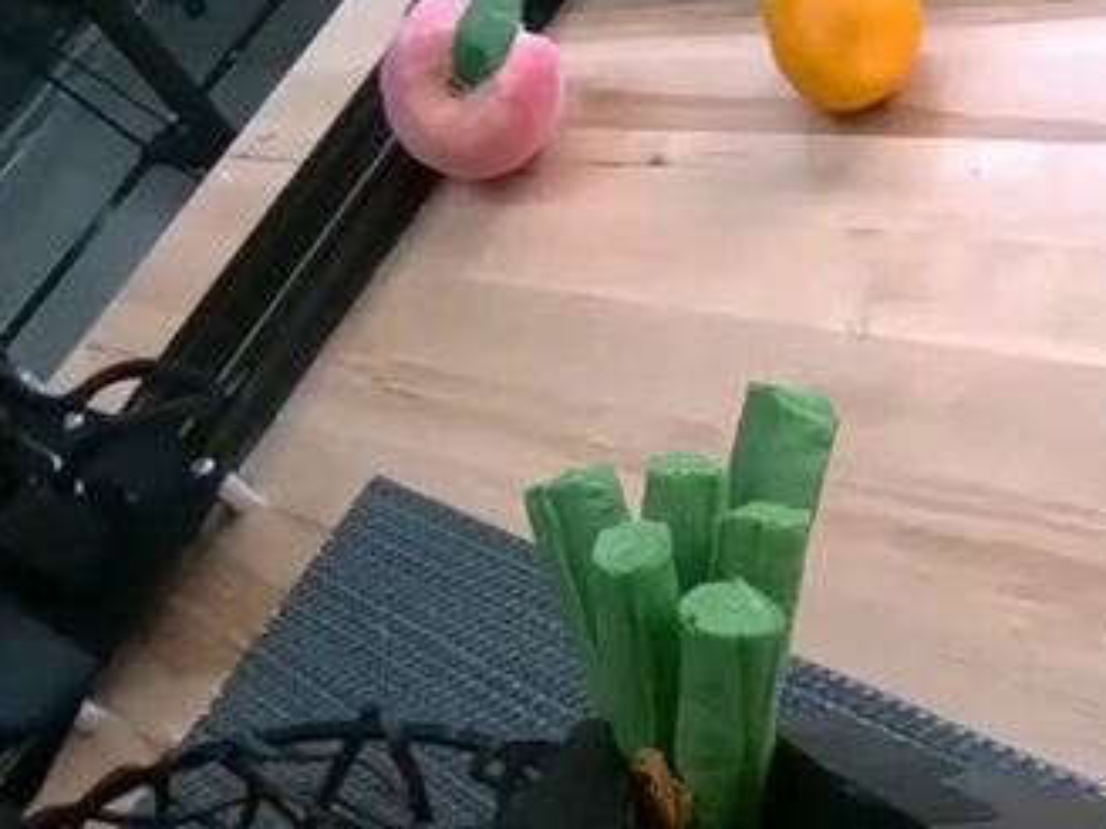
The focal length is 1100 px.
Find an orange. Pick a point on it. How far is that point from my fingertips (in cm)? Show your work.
Where the fingertips would meet: pixel (685, 758), depth ~ 10.9 cm
Orange: pixel (817, 28), depth ~ 38.4 cm
Ahead = object depth - fingertip depth = 38.4 - 10.9 = 27.5 cm
Right of the fingertips ~ 7.4 cm
Down from the fingertips ~ -21.1 cm
Distance = sqrt(ahead**2 + right**2 + down**2) = sqrt(27.5**2 + 7.4**2 + (-21.1)**2) = 35.4 cm
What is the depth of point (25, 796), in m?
0.41
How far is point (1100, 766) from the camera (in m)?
0.26
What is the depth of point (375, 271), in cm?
50.1
